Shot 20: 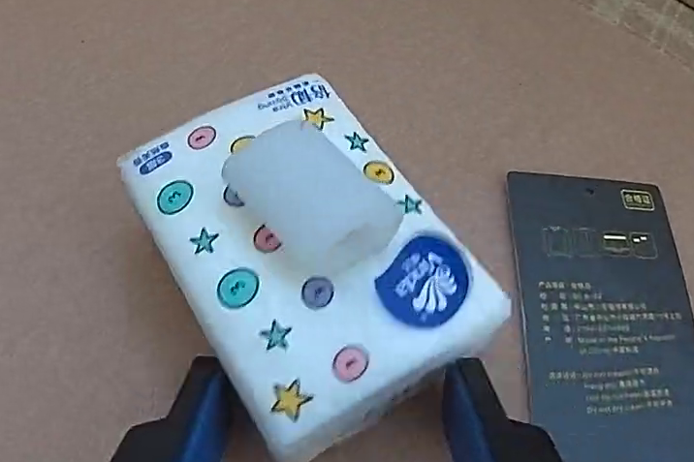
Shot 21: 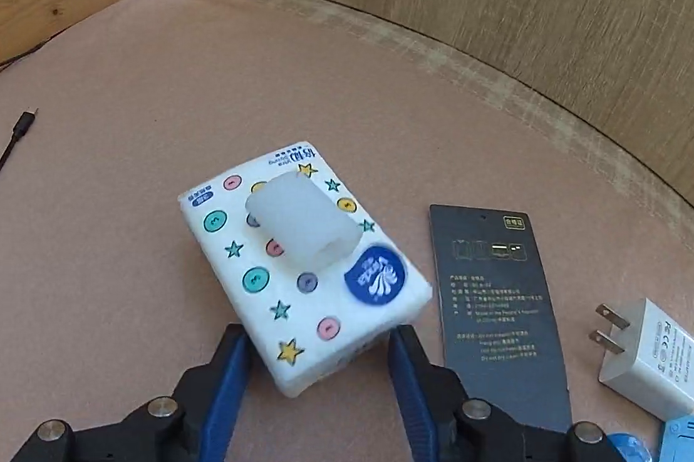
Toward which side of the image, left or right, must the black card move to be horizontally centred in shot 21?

Left.

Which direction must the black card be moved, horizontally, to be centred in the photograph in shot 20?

Left.

